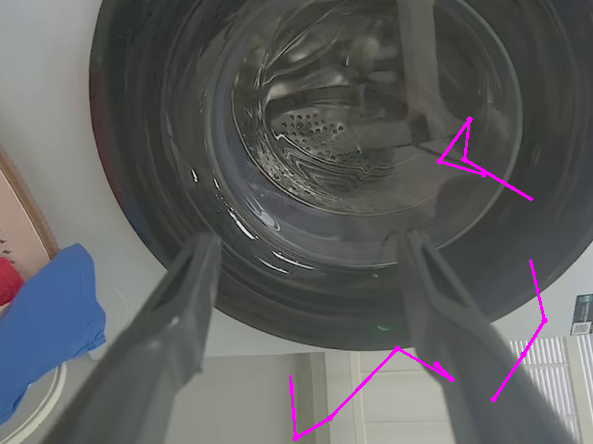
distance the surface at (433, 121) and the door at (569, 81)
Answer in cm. 12.9
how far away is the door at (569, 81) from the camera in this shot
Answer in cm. 35.1
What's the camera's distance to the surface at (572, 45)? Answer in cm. 33.4
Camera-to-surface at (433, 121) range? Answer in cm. 44.5
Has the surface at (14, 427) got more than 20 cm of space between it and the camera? yes
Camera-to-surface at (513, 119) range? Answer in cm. 39.6
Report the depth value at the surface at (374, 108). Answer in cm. 46.0
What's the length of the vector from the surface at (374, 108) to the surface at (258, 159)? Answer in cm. 14.4
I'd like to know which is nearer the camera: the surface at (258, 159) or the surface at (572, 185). surface at (572, 185)
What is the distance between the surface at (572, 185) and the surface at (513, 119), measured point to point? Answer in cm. 8.1
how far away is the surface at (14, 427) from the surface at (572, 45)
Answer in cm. 61.0
